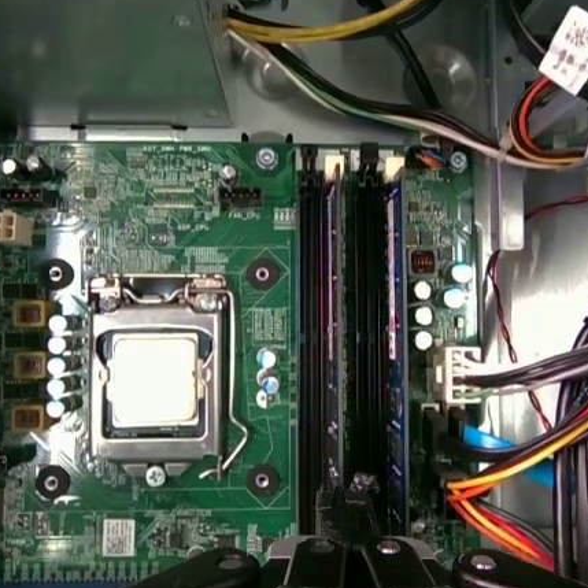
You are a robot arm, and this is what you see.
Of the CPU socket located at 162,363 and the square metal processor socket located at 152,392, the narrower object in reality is the square metal processor socket.
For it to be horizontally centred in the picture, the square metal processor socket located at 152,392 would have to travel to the right.
